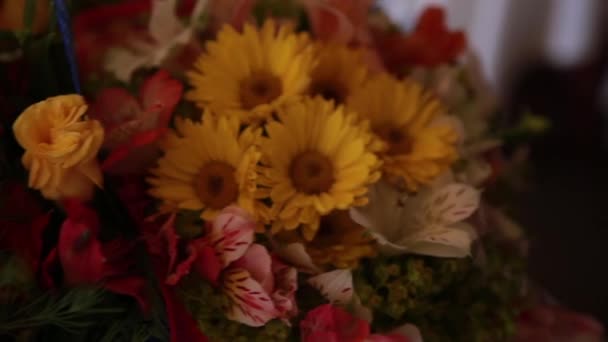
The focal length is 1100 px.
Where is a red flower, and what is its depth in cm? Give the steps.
Pixel: (94, 256)
Edge pixels: (62, 225), (147, 307)
Apparent size = sqrt((147 - 62)^2 + (307 - 225)^2) = 118 px
True size ≈ 5.6 cm
Depth = focal length * true size / apparent size = 1100 * 5.6 / 118 = 52.2 cm
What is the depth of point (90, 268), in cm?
51.5
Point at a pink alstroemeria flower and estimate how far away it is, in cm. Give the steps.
Pixel: (238, 269)
Edge pixels: (166, 225), (296, 313)
Apparent size = sqrt((296 - 166)^2 + (313 - 225)^2) = 157 px
True size ≈ 7.5 cm
Depth = focal length * true size / apparent size = 1100 * 7.5 / 157 = 52.5 cm
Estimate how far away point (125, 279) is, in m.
0.526
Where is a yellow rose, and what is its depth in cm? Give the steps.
Pixel: (60, 147)
Edge pixels: (47, 99), (74, 197)
Apparent size = sqrt((74 - 47)^2 + (197 - 99)^2) = 102 px
True size ≈ 4.7 cm
Depth = focal length * true size / apparent size = 1100 * 4.7 / 102 = 50.7 cm
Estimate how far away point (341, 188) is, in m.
0.540
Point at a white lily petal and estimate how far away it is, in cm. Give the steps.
Pixel: (444, 242)
Edge pixels: (407, 246), (474, 238)
Apparent size = sqrt((474 - 407)^2 + (246 - 238)^2) = 67 px
True size ≈ 3.3 cm
Depth = focal length * true size / apparent size = 1100 * 3.3 / 67 = 54.2 cm
